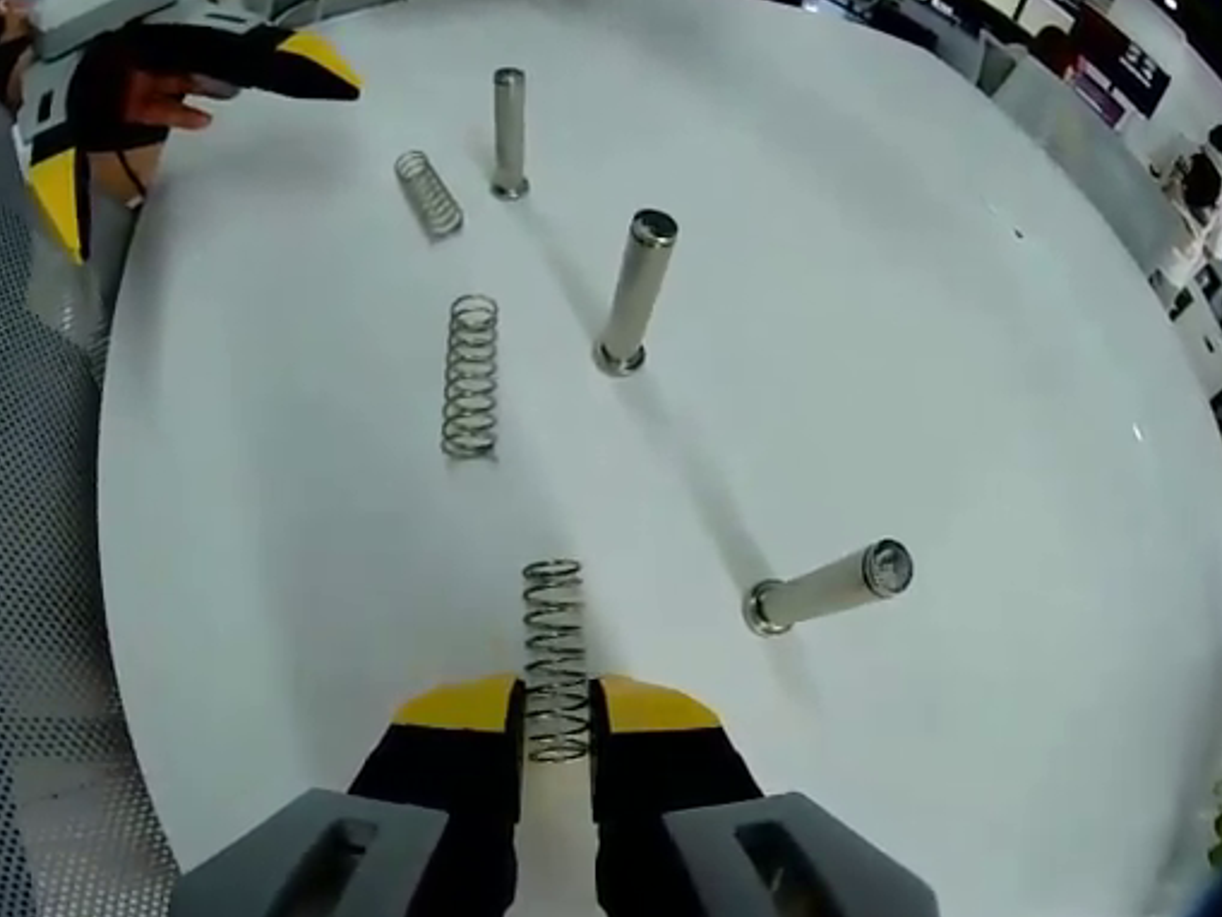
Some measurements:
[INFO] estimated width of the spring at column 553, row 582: 1.5 cm.
